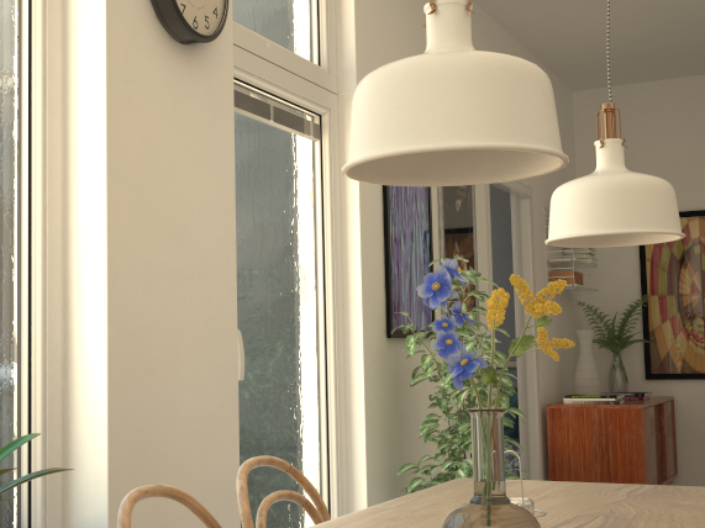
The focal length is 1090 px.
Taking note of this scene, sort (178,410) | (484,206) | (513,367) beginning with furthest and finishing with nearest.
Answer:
1. (513,367)
2. (484,206)
3. (178,410)

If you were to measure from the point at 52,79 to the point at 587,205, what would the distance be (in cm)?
157

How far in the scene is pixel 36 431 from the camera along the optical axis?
107 inches

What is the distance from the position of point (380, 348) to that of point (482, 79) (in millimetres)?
3417

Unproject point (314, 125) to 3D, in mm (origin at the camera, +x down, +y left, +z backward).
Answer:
(-538, 149, -4240)

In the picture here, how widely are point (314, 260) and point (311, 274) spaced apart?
59 millimetres

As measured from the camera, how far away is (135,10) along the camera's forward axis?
2945 mm

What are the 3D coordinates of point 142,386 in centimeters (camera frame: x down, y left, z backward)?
(33, 56, -288)

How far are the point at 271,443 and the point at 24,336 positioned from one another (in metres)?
1.27

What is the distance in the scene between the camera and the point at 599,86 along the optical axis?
790 centimetres

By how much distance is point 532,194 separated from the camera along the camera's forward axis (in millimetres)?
6795

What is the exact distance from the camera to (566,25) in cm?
638

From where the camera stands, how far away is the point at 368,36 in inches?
177

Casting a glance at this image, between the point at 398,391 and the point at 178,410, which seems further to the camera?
the point at 398,391

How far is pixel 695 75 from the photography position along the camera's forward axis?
7.68 m

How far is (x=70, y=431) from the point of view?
2.77m

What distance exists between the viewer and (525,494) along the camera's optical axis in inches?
85.7

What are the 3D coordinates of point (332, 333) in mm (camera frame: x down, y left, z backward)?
(269, 78, -4225)

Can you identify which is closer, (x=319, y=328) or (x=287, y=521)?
(x=287, y=521)

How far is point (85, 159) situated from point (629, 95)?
226 inches

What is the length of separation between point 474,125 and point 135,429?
6.58 feet

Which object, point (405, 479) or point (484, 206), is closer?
point (405, 479)

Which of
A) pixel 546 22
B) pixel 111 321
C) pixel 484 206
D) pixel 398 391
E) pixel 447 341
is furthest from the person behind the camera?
pixel 546 22
